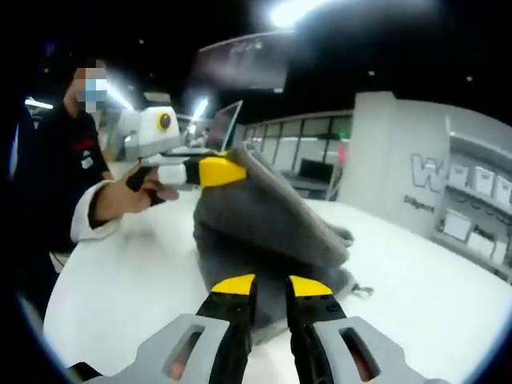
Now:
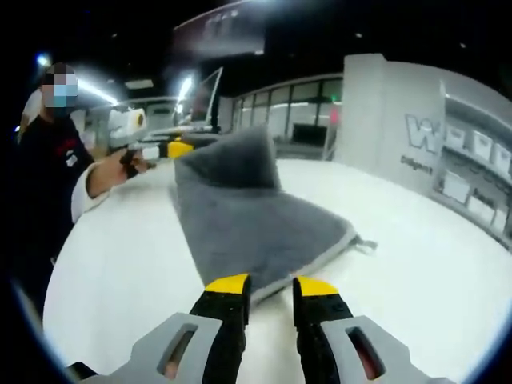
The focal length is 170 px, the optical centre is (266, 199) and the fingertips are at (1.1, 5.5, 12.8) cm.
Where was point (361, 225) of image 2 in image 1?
[360, 271]
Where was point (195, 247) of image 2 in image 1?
[207, 276]
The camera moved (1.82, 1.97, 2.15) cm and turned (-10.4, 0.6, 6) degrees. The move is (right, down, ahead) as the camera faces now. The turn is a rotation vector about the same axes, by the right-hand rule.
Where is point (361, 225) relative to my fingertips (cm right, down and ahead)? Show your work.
In image 1: (360, 271)
Lens distortion: too large to triangulate
Estimated depth ≈ 26.6 cm
Right of the camera ≈ 16.8 cm
Down from the camera ≈ 4.6 cm
Offset = (right, down, depth) − fingertips = (16.8, 4.6, 26.6) − (1.1, 5.5, 12.8) = (15.7, -0.9, 13.8) cm
Between the fingers? no
